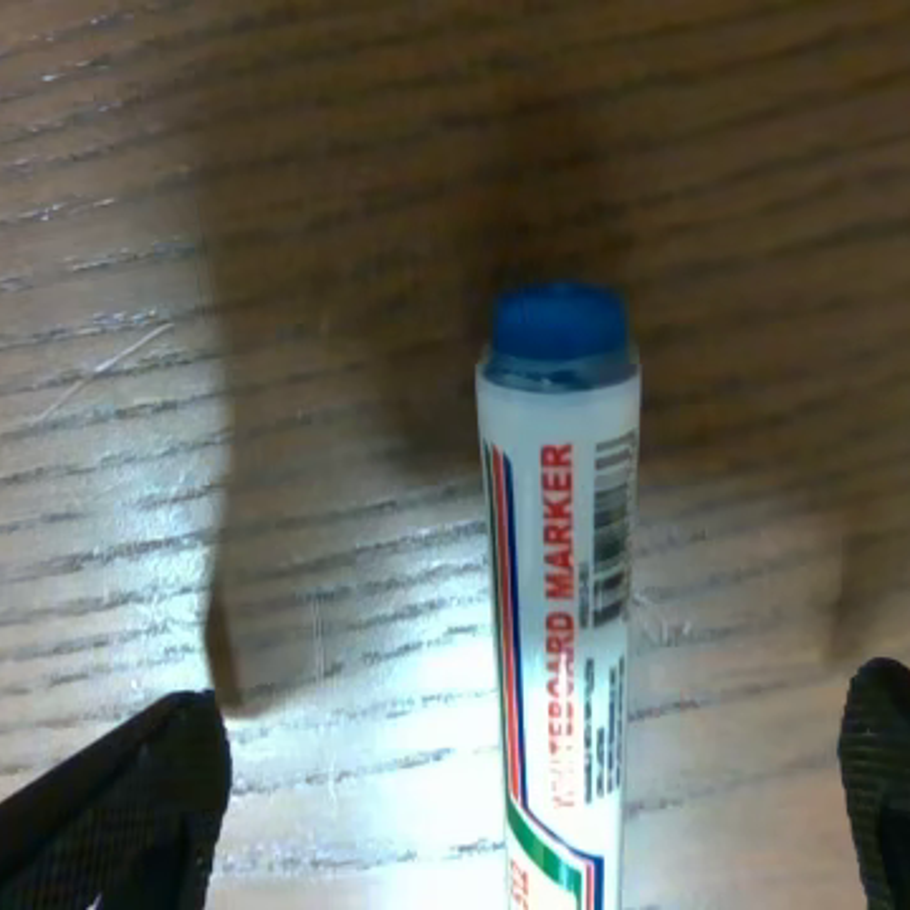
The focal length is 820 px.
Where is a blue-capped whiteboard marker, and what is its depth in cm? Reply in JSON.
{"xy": [559, 375], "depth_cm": 7.4}
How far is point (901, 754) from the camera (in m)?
0.081
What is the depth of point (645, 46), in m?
0.078
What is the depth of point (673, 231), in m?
0.084
